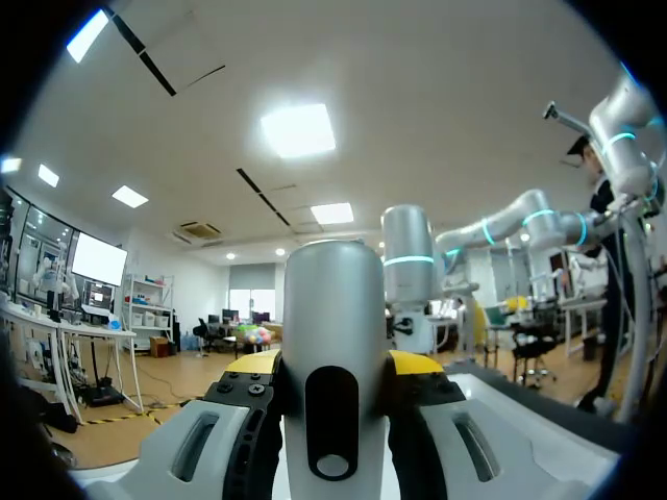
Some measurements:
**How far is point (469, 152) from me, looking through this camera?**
about 6.7 ft

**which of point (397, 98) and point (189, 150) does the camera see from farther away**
point (189, 150)

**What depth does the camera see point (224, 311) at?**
about 16.7 ft

